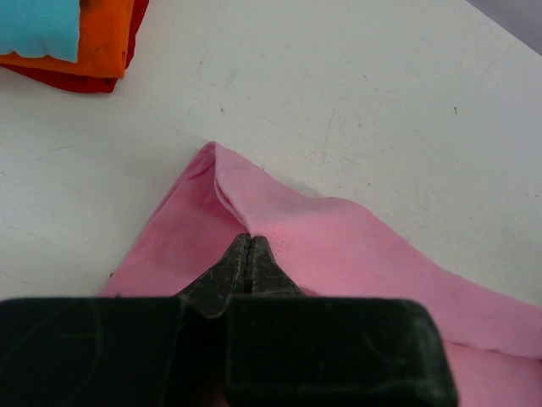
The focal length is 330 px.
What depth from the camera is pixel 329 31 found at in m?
0.359

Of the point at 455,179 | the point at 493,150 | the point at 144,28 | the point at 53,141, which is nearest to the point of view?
the point at 53,141

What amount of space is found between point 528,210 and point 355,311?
18.83 inches

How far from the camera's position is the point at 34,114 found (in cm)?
25.7

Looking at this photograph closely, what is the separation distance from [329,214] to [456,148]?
197 millimetres

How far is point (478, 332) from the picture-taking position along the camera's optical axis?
1.071ft

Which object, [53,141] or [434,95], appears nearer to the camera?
[53,141]

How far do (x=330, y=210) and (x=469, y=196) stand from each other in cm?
18.8

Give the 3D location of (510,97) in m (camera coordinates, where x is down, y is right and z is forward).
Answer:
(-0.143, 0.320, 0.428)

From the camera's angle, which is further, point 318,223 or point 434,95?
point 434,95

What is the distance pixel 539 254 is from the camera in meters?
0.390

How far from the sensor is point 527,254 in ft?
1.260

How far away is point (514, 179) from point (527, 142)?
0.061m

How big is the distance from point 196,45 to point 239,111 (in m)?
0.074

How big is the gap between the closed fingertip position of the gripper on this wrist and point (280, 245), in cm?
12.4

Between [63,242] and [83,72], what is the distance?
12.7cm

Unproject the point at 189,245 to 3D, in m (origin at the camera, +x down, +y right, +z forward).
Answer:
(0.031, -0.061, 0.267)

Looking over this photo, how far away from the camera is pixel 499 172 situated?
1.299 feet

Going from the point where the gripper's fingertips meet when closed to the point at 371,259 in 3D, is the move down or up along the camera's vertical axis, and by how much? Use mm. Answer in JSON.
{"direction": "down", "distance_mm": 33}

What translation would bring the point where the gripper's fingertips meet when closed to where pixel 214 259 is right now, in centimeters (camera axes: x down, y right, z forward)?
(2.6, -3.5, 12.0)

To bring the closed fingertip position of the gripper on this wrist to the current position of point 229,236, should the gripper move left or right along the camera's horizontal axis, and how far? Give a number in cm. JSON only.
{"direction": "left", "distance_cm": 2.3}

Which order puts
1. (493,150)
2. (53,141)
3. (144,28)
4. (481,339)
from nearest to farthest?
(53,141), (144,28), (481,339), (493,150)

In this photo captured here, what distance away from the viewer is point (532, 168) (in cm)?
41.4

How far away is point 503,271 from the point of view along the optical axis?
36.9 centimetres

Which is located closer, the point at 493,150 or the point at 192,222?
the point at 192,222

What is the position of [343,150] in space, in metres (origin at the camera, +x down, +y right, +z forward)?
(-0.057, 0.080, 0.336)

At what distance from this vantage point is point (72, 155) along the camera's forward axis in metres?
0.260
